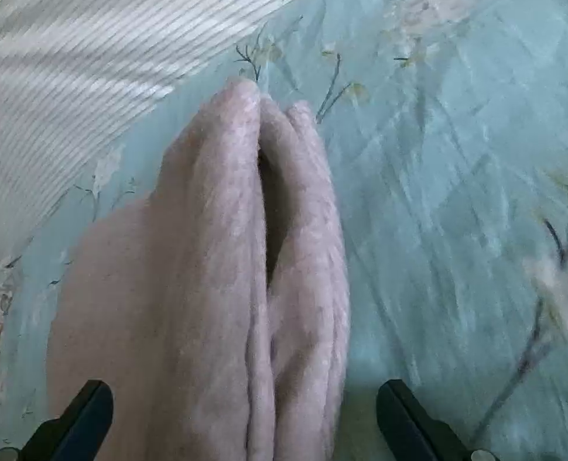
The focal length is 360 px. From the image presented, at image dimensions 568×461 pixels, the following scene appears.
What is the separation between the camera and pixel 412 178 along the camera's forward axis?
136 millimetres

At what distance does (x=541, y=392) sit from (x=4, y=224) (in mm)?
739

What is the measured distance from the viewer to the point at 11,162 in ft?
1.371

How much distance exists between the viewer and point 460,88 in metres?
0.134

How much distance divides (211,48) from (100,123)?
6.77 inches

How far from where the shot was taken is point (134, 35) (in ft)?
1.055

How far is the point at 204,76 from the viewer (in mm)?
334

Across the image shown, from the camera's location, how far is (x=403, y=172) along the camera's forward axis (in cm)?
13.9

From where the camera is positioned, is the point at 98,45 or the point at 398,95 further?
the point at 98,45

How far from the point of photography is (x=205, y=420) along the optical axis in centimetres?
8.1

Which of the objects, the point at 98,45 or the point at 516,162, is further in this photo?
the point at 98,45

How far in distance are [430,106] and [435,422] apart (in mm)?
123

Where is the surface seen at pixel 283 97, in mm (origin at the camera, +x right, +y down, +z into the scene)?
(1, -85, 219)

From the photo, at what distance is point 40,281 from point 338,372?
0.519 metres

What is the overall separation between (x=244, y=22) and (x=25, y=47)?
25.5 centimetres

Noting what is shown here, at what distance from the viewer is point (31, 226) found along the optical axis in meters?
0.531

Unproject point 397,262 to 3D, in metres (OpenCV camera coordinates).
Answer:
(0.041, 0.011, 0.126)

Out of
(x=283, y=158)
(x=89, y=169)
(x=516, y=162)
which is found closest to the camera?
(x=516, y=162)

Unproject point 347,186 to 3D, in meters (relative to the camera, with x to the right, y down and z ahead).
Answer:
(0.028, -0.020, 0.157)

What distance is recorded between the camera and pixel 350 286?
136 millimetres

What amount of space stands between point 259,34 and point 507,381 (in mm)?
323

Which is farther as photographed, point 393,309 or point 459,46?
point 459,46

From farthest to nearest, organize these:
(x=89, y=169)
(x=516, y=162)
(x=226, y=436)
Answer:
1. (x=89, y=169)
2. (x=516, y=162)
3. (x=226, y=436)
